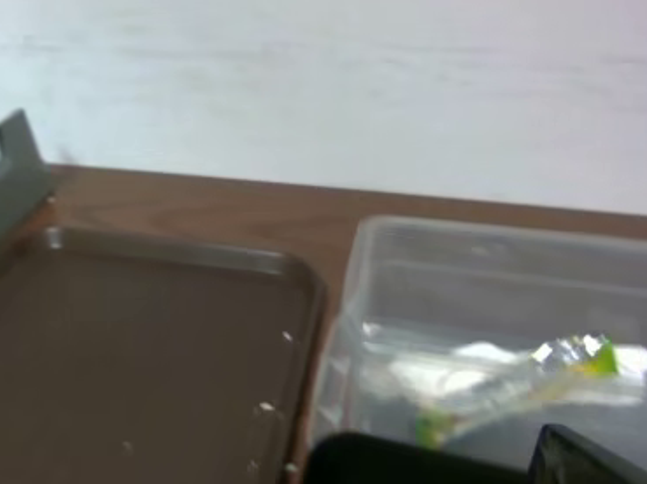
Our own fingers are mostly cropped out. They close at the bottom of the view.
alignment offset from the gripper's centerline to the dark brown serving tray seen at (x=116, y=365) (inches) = left by 3.7, then down by 6.6
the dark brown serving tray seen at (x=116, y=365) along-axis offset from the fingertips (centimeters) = 27.4
